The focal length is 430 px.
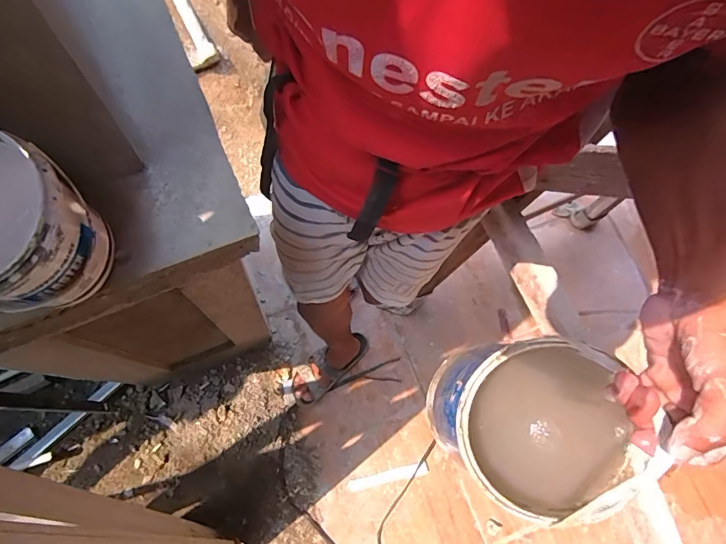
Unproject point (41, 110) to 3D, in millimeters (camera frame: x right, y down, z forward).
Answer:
(-249, -124, 318)

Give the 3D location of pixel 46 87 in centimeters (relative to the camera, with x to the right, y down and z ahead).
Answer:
(-23.7, -13.6, 30.9)

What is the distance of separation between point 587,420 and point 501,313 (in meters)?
0.838

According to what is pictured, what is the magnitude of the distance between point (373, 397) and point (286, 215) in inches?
27.85

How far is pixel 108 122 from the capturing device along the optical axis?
36.6 centimetres

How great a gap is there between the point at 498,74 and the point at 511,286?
3.637 ft

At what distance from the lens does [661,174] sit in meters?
0.334

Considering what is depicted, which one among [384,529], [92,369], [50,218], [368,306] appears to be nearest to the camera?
[50,218]

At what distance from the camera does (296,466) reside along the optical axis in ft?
3.440

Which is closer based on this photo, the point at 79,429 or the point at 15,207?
the point at 15,207

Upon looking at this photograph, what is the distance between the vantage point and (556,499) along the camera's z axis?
432 mm

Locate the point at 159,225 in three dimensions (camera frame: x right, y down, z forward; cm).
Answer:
(-20.4, -4.5, 41.0)

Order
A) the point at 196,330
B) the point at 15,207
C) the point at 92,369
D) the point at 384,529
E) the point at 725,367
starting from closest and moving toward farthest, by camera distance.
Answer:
the point at 725,367 < the point at 15,207 < the point at 92,369 < the point at 196,330 < the point at 384,529

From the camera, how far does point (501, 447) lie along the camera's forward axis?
1.472ft

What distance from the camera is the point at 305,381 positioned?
1105 millimetres

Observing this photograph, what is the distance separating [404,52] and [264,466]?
1.018 m

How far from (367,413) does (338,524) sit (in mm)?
288

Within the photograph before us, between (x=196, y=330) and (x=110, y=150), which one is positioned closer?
(x=110, y=150)

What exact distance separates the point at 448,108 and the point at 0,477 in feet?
1.966

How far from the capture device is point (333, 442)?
3.596ft

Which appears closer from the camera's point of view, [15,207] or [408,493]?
[15,207]

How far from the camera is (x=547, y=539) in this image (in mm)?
1062

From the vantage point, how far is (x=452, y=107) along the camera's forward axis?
0.307 metres
